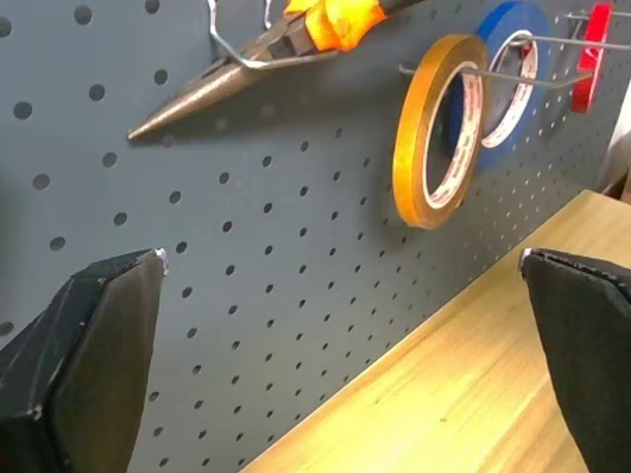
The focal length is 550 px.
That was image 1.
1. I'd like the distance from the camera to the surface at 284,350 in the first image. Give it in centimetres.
About 32.0 centimeters
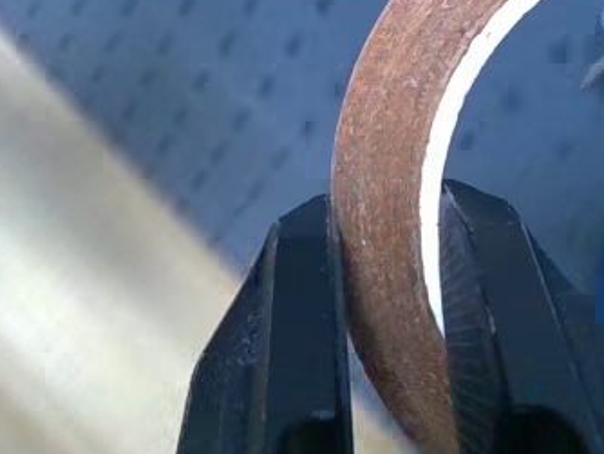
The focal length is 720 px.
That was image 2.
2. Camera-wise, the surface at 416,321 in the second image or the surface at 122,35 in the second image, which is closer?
The surface at 416,321 in the second image
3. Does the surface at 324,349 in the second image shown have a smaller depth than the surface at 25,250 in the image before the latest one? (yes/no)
Yes
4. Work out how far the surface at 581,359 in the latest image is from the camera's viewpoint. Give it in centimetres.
About 6.7 centimeters
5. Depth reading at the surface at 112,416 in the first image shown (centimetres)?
About 7.6 centimeters
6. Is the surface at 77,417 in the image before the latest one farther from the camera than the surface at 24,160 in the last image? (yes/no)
No
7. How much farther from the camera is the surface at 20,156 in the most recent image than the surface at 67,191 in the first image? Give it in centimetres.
16.6 centimeters
